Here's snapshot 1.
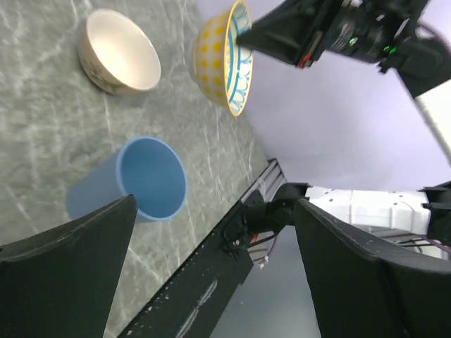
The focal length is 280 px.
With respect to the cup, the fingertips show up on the right side of the frame.
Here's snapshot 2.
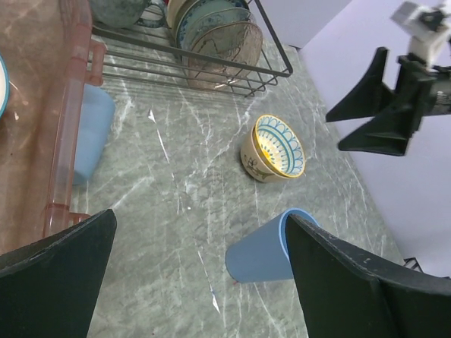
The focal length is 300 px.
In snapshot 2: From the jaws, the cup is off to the left as seen in the photo.
